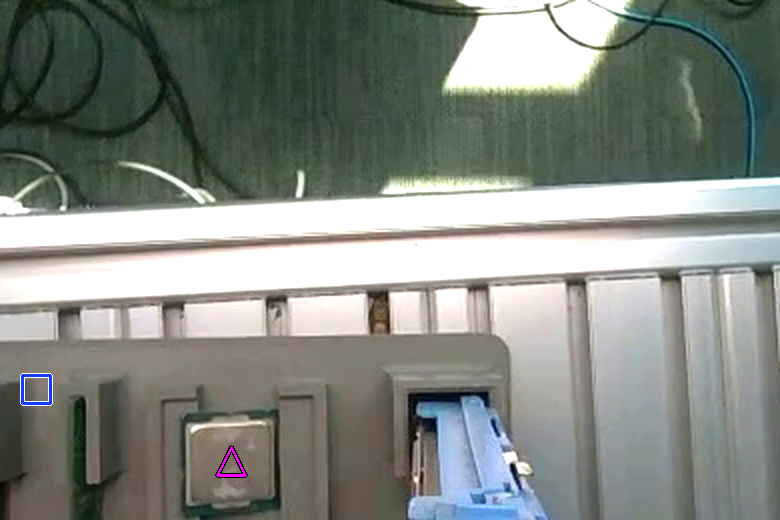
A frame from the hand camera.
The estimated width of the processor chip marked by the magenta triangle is 3.3 centimeters.
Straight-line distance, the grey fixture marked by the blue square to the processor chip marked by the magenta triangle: 7.8 centimeters.
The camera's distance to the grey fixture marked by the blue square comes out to 29.3 centimeters.
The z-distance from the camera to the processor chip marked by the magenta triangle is 29.1 centimeters.
